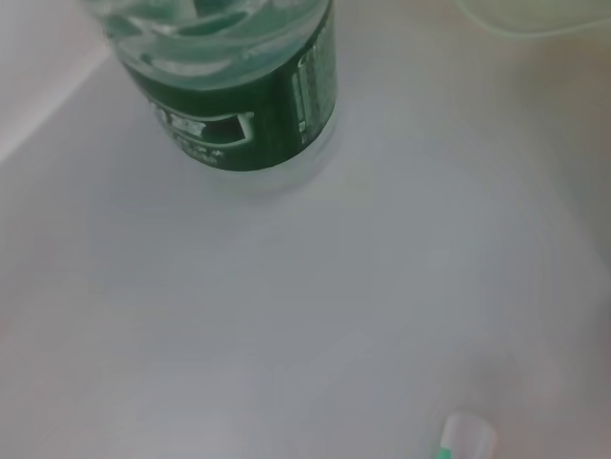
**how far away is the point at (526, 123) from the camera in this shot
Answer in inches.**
around 9.0 in

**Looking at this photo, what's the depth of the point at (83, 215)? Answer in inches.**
around 9.0 in

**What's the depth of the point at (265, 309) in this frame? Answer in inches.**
around 8.5 in

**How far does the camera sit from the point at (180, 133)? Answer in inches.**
around 6.9 in

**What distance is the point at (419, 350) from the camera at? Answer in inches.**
around 8.2 in

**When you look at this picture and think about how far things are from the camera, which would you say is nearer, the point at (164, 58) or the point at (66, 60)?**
the point at (164, 58)

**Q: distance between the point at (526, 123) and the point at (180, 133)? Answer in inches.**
around 4.9 in

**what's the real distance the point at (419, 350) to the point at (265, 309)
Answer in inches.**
around 2.1 in

